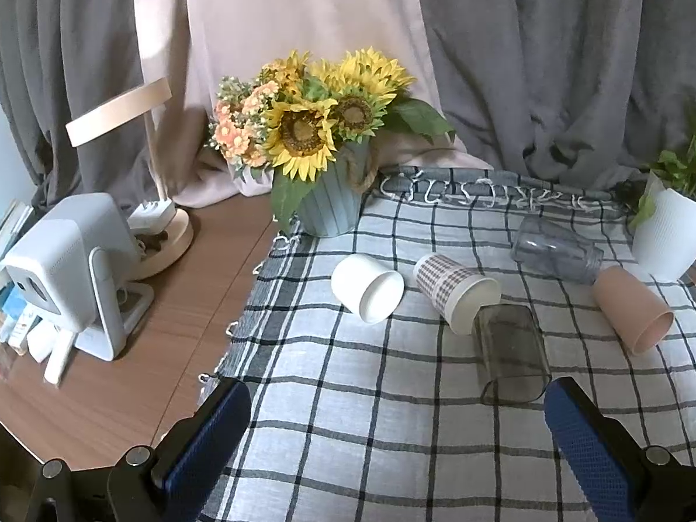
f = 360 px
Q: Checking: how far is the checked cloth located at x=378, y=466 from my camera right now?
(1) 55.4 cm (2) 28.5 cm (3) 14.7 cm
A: 2
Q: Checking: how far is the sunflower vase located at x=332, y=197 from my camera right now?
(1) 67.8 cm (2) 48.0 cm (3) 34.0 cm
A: 2
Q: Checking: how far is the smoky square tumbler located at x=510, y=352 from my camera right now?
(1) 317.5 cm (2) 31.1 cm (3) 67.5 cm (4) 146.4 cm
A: 2
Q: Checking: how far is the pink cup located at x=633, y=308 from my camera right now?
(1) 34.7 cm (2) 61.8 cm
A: 1
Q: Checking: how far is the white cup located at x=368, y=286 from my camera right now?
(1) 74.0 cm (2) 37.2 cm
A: 2
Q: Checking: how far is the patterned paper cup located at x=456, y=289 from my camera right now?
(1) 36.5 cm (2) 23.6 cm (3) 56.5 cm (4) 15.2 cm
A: 1
